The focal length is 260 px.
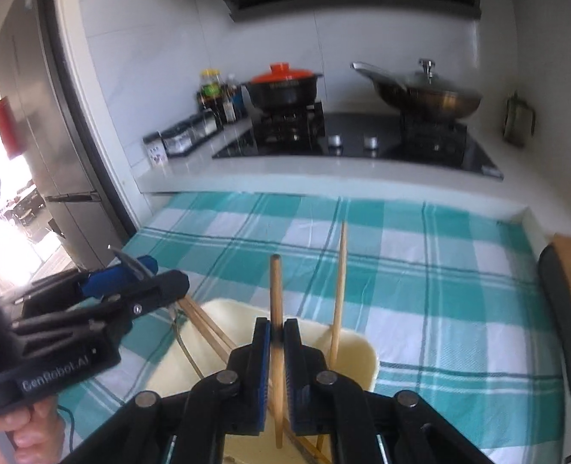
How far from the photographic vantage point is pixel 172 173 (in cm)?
68.7

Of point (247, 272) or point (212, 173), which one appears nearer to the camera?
point (247, 272)

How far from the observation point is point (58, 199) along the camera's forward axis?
3.083ft

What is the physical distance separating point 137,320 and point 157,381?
24.1cm

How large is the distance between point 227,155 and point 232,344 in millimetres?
583

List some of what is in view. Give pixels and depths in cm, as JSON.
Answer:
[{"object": "wooden chopstick", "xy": [276, 288], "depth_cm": 13.7}, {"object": "pale yellow bin", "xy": [359, 351], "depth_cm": 17.7}]

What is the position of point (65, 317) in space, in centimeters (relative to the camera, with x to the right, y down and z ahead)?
(-10.3, 3.7, 8.6)

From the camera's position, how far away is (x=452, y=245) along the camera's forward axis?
394 mm

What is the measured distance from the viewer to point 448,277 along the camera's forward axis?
34.6 cm

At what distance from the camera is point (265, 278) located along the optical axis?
404mm

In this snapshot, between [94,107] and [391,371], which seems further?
[94,107]

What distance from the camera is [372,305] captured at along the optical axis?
0.336m

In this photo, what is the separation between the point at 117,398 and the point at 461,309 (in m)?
0.503

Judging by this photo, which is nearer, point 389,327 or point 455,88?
point 389,327

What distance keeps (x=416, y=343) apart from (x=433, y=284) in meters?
0.104

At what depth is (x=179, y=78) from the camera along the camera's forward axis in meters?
0.815

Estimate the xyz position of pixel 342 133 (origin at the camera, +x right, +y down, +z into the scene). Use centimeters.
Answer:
(16.3, -28.3, 70.7)

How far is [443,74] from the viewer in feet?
2.316
